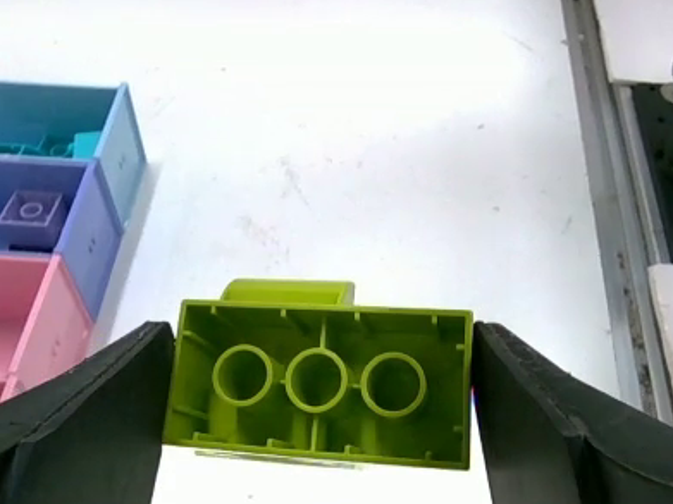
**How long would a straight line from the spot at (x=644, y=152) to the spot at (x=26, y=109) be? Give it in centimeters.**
47.2 centimeters

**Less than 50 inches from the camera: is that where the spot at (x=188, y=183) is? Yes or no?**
yes

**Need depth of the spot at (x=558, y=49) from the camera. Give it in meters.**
0.629 meters

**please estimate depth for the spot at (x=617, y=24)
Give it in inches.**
25.3 inches

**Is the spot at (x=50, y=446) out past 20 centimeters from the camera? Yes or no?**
no

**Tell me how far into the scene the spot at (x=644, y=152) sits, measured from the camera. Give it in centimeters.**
53.6 centimeters

